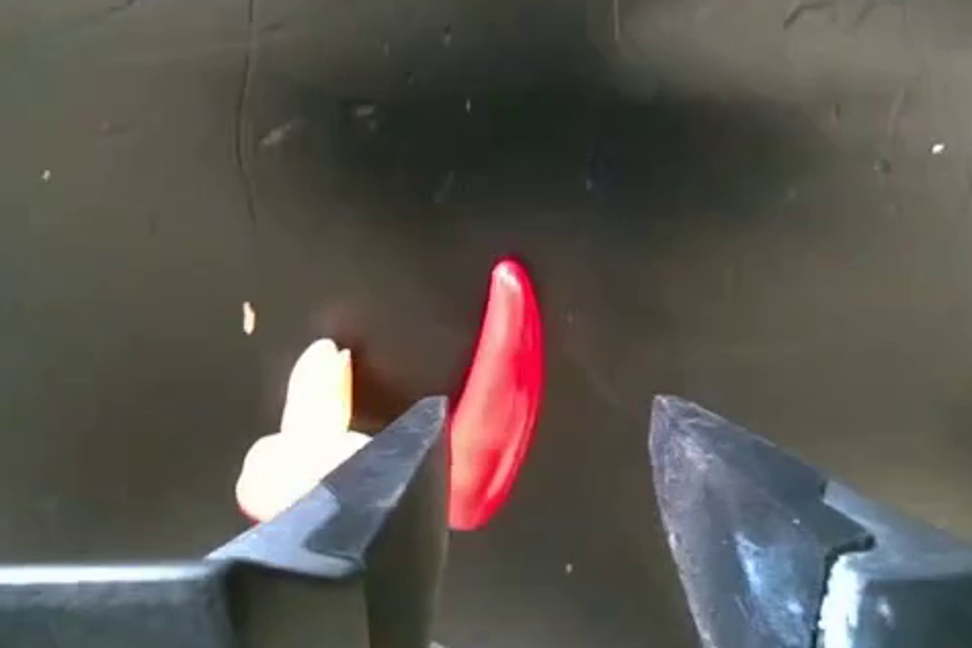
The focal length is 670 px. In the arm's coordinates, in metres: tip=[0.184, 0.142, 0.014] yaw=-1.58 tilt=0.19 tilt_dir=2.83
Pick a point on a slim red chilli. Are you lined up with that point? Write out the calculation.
Slim red chilli: at (499, 392)
Going straight down, the gripper lands at: (563, 331)
Offset right in the picture ≈ -0.013 m
Offset up in the picture ≈ -0.009 m
Picture right, in the arm's axes = (cos(yaw), sin(yaw)) = (cos(-1.58), sin(-1.58)) = (-0.009, -1.000)
Picture up, in the arm's axes = (-sin(yaw), cos(yaw)) = (1.000, -0.009)
Move = offset right × picture right + offset up × picture up = -0.013 × (-0.009, -1.000) + (-0.009) × (1.000, -0.009) = (-0.009, 0.013) m
Goal = tip + move = (0.184, 0.142) + (-0.009, 0.013) = (0.175, 0.155) m
Length of the move = √((-0.009)² + 0.013²) = 0.016 m
Lined up (within 0.02 m)? 0.016 < 0.02, so yes
